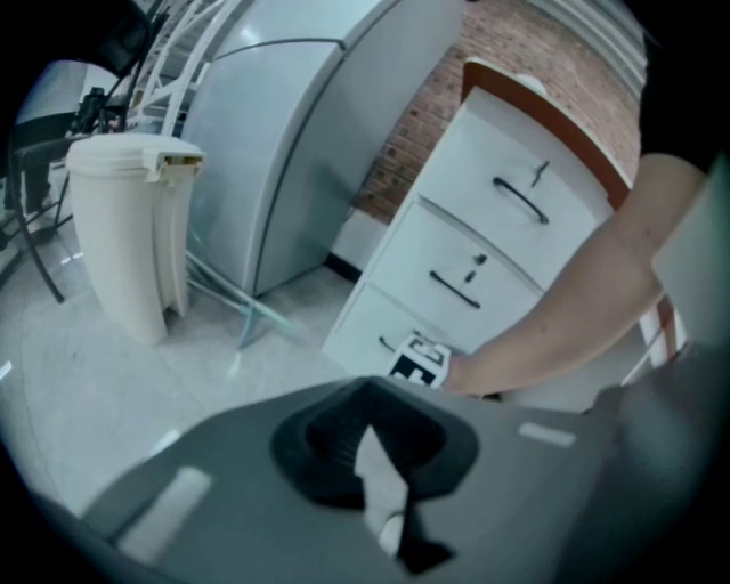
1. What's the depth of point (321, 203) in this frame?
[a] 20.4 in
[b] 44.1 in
a
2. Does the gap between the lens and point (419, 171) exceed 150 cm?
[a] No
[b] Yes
a
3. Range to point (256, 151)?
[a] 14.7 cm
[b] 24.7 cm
b
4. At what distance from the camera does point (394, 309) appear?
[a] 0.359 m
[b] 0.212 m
a
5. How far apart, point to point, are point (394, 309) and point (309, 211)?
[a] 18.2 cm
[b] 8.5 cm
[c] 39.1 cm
c
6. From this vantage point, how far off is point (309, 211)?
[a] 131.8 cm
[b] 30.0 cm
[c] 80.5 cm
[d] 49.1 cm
d
